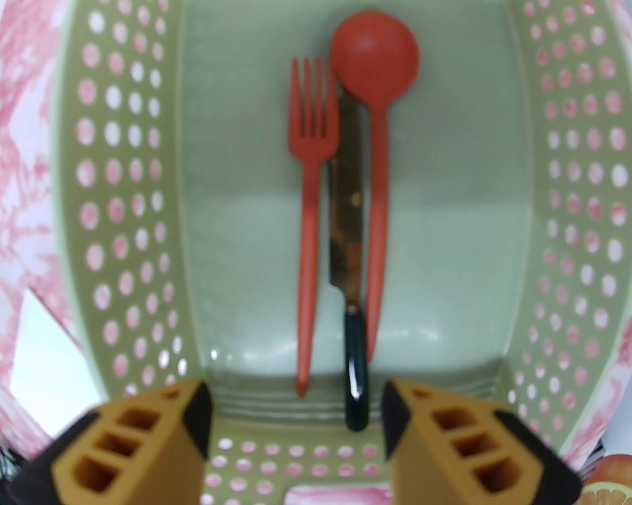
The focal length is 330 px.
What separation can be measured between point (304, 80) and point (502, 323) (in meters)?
0.172

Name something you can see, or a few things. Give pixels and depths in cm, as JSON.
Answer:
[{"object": "green basket", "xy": [114, 198], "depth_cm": 11.2}]

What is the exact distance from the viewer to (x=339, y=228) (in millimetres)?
154

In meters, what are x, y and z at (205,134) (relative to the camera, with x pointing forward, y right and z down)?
(0.154, -0.045, -0.052)

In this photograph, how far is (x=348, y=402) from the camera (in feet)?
0.551

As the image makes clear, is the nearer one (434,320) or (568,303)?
(568,303)

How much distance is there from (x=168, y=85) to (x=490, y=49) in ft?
0.554

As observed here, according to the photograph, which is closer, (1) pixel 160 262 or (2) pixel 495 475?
(2) pixel 495 475

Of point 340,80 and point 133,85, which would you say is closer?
point 133,85

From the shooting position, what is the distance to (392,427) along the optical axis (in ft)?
0.262

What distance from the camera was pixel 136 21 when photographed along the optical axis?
0.343 ft

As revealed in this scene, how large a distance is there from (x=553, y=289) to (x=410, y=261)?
0.081 m

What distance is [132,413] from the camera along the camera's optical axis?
6.8cm

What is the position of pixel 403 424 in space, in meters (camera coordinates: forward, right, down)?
(0.070, 0.027, 0.048)

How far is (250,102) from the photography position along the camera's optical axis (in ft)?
0.487

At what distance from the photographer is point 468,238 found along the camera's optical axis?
0.152 m

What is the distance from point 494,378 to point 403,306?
0.092 m

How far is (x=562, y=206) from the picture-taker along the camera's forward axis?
0.381 feet
